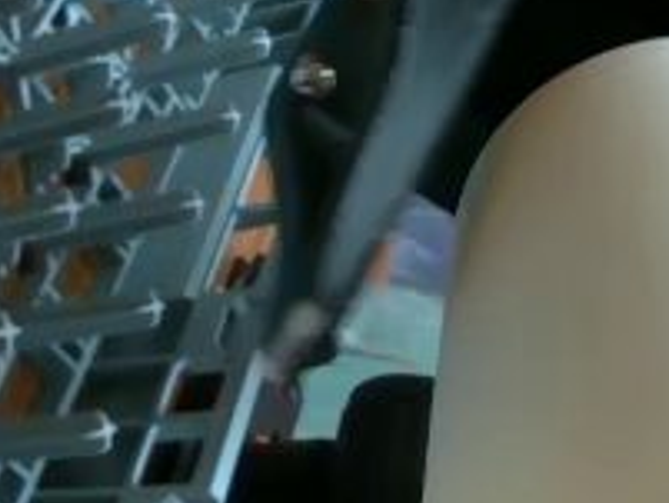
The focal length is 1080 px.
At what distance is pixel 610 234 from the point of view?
0.10 meters

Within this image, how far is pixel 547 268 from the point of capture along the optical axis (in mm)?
102

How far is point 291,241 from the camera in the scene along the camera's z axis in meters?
0.13

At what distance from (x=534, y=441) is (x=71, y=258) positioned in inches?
16.29

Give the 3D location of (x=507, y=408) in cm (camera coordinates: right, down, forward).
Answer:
(1.5, 1.3, 9.0)

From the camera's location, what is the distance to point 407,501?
1.373 feet

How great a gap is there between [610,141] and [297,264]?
0.04 meters

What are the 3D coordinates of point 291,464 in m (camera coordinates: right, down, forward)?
(-0.017, 0.090, 0.461)

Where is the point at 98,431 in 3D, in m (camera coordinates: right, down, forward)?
(-0.077, 0.059, 0.363)

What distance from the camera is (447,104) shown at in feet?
0.43

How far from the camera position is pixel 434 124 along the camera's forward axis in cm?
12.9

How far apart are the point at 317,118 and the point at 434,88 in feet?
0.05

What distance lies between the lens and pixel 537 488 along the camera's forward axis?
7.8 centimetres

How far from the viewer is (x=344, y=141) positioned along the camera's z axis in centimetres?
13.2

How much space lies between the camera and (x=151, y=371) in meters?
0.42

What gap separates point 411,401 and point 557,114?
33.0 centimetres
